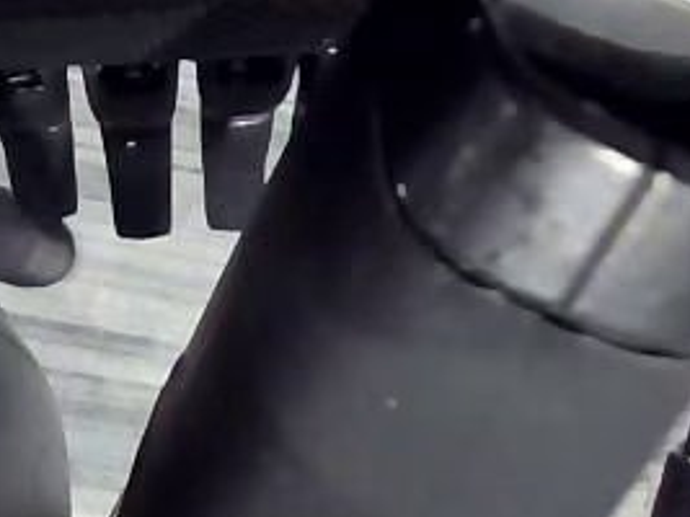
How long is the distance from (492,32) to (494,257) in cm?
1.7

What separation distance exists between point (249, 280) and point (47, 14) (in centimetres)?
3.3

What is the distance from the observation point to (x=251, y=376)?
0.245 ft

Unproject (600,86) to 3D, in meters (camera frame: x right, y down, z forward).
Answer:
(0.018, -0.012, 0.059)

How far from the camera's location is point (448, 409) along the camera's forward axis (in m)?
0.071

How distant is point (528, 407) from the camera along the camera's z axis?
70mm

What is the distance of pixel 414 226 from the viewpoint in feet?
0.204

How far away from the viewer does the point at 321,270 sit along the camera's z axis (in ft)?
0.219

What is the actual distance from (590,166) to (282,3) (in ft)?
0.144

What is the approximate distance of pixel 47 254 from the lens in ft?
1.929

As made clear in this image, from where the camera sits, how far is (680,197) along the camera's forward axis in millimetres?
60

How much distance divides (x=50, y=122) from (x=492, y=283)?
0.116 m

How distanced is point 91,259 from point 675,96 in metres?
0.600

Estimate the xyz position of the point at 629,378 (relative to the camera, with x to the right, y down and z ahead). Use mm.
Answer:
(23, 10, 70)

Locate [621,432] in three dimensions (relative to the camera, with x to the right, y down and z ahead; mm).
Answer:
(24, 15, 75)

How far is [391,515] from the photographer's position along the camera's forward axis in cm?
7.7

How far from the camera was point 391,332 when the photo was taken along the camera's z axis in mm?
67
